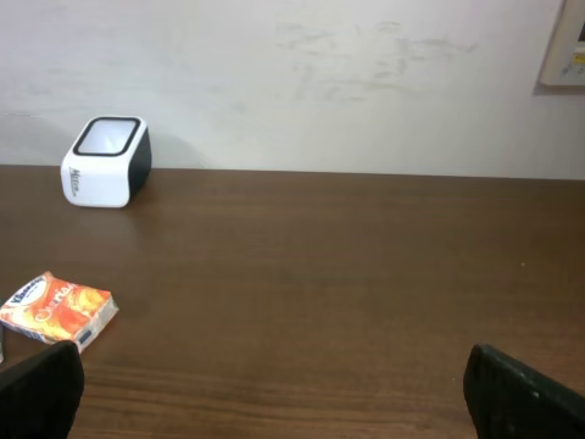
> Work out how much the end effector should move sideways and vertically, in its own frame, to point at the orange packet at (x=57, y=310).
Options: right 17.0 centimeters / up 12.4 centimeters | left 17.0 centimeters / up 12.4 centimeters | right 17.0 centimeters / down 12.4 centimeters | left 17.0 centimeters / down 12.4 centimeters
left 17.0 centimeters / down 12.4 centimeters
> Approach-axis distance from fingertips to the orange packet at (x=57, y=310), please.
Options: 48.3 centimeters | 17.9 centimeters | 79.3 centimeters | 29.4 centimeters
17.9 centimeters
